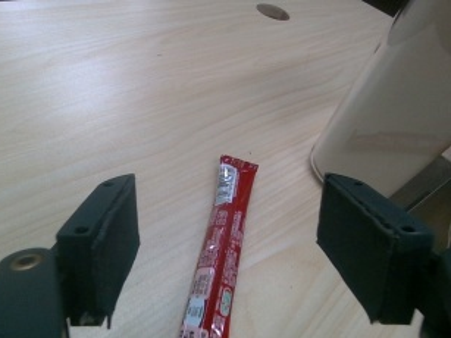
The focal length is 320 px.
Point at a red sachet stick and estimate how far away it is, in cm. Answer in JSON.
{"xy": [221, 268], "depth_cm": 16.3}
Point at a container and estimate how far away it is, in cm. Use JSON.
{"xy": [394, 125], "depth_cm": 17.8}
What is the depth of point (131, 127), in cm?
23.1
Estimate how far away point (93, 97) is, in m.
0.242
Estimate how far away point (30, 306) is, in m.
0.053
